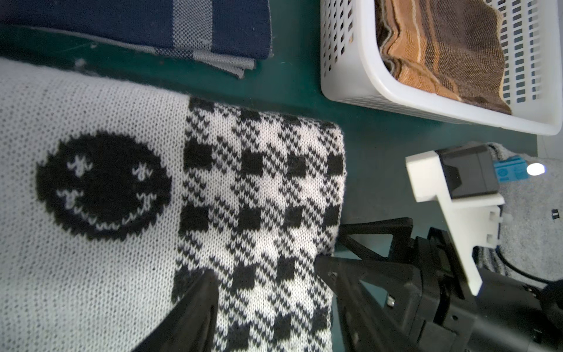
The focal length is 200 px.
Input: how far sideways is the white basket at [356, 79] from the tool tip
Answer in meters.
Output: 0.062 meters to the right.
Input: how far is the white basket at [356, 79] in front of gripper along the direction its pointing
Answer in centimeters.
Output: 11.1 centimeters.
